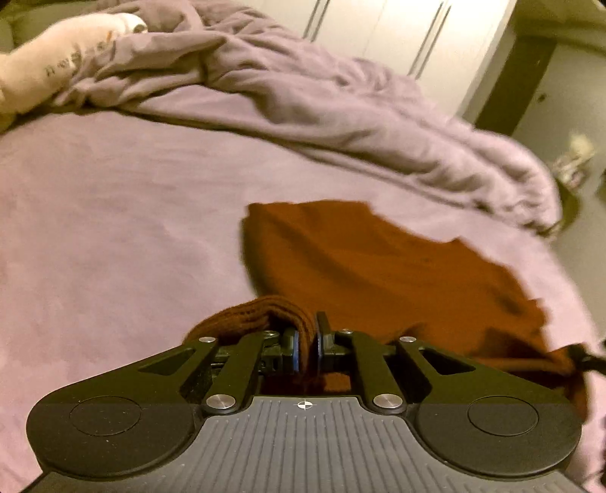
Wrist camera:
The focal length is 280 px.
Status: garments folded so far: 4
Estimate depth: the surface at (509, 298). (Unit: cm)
33.2
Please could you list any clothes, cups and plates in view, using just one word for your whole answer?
Garment
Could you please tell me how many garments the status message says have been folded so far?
The status message says 4 garments have been folded so far.
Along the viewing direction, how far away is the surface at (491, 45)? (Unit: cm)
134.9
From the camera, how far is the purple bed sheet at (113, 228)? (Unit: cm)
24.8
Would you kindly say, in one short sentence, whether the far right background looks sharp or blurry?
The far right background looks blurry.
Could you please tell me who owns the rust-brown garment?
I can't tell from the photo.
